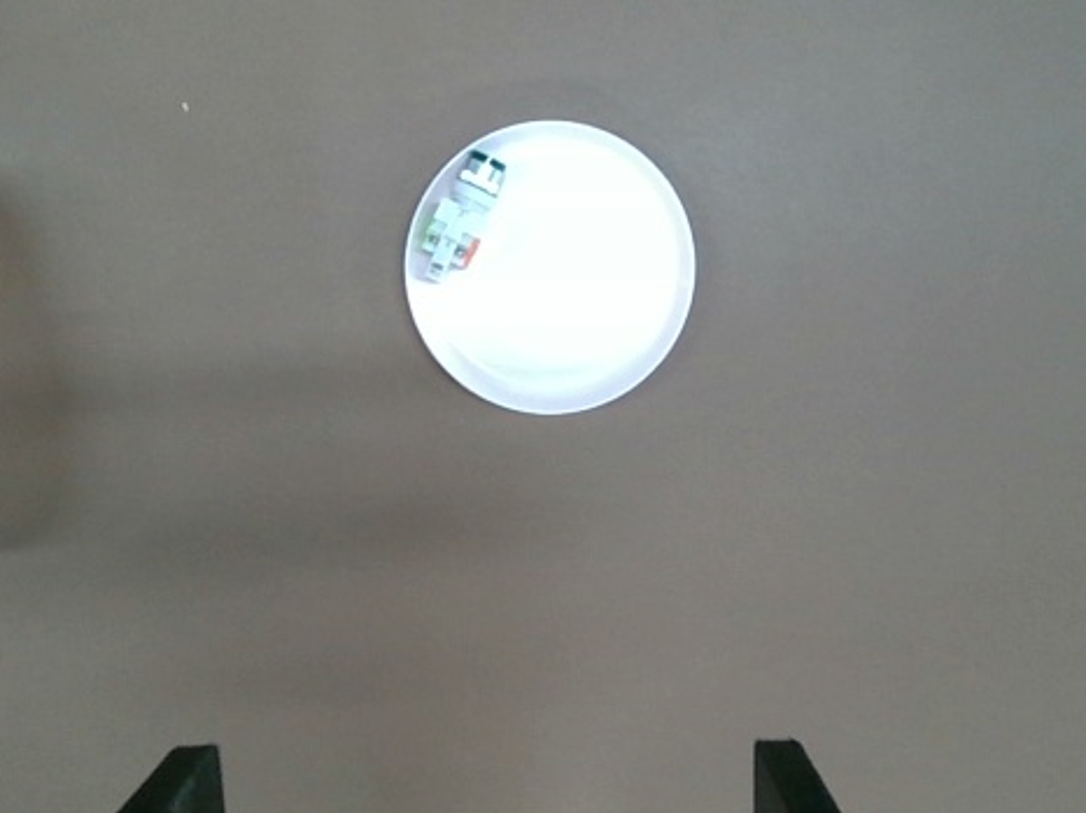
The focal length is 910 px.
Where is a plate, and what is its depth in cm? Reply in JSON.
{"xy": [567, 310], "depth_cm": 59.4}
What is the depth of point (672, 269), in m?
0.585
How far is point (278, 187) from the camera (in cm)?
57.7
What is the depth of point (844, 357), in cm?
60.4
